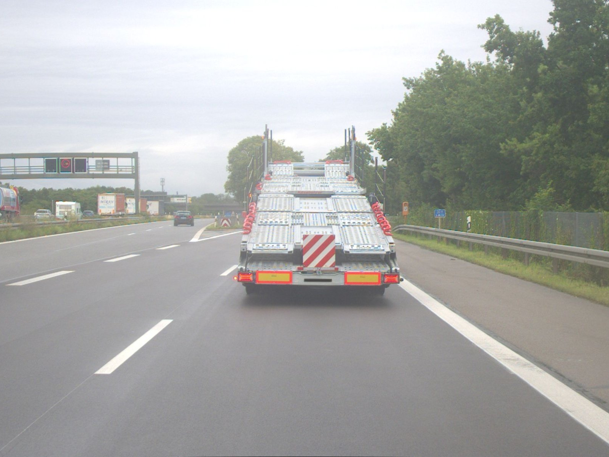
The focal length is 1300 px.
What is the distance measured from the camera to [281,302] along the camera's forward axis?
19.9m

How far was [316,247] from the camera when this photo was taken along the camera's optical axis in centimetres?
1937

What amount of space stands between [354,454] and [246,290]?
11.4 meters

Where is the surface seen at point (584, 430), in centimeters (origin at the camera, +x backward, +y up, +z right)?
(-898, -137, 192)

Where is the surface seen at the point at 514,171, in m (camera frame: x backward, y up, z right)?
(-64.30, 2.80, 10.33)

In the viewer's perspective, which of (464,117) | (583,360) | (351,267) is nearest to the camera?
(583,360)

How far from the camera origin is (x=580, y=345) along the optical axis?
14641 millimetres

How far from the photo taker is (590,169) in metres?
45.6

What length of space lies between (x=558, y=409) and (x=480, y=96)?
6320 centimetres

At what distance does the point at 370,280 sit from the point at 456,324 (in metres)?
2.70

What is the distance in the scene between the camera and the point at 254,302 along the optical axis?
66.0ft

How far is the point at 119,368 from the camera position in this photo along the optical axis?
12008 millimetres

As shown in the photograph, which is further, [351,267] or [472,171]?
[472,171]

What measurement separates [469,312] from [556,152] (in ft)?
103

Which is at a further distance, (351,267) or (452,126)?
(452,126)

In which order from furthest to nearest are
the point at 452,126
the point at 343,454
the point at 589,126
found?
the point at 452,126
the point at 589,126
the point at 343,454

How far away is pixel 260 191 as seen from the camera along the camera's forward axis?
2614cm

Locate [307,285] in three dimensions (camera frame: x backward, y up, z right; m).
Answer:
(-19.53, -0.85, 0.05)

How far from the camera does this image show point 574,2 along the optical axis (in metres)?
44.7

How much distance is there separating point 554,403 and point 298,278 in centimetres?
955

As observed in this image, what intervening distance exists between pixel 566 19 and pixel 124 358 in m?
33.3

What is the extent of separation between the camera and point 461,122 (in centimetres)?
7209

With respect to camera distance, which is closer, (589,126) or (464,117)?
(589,126)
